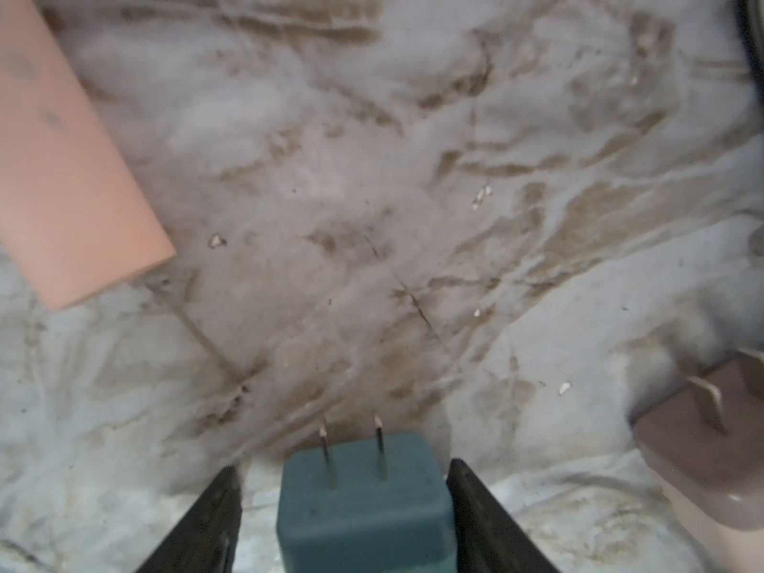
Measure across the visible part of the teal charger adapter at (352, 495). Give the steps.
Real size: about 4.0 cm
Edges: (280, 495), (450, 495)
Size in the image = 450 - 280 = 170 px
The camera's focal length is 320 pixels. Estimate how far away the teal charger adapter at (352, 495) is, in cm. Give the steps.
Depth = focal length * real size / size in the image = 320 * 4.0 / 170 = 7.5 cm
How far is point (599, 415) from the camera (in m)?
0.10
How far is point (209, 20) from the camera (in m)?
0.06
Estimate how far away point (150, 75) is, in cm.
6.5
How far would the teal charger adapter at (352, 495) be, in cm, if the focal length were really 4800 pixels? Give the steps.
Depth = focal length * real size / size in the image = 4800 * 4.0 / 170 = 112.9 cm
